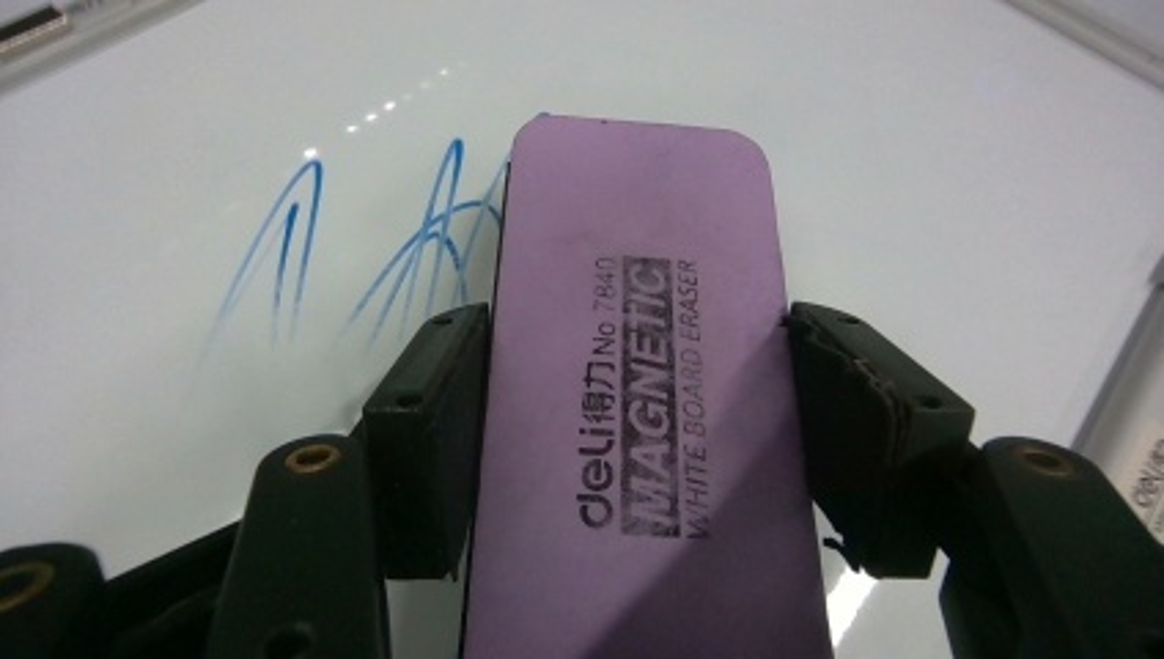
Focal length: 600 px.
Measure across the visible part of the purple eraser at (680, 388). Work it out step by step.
True size ≈ 4.3 cm
Edge pixels: (490, 388), (792, 388)
Apparent size = 792 - 490 = 302 px
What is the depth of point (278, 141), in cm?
14.3
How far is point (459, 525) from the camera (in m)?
0.076
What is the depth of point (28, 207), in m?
0.130
